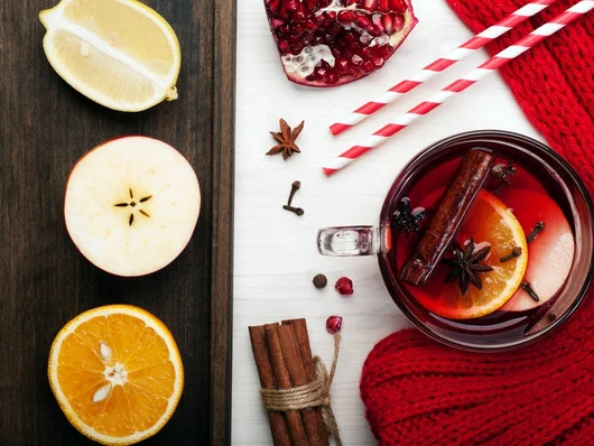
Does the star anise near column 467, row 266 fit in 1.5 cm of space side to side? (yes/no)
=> No
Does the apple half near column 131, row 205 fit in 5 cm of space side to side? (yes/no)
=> No
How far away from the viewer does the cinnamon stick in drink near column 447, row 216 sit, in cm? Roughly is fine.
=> It's about 52 cm away.
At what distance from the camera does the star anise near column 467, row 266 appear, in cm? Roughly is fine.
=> It's about 53 cm away.
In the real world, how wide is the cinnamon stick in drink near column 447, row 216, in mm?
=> Looks like 13 mm.
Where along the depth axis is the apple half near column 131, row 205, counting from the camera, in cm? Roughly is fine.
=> It's about 54 cm away.
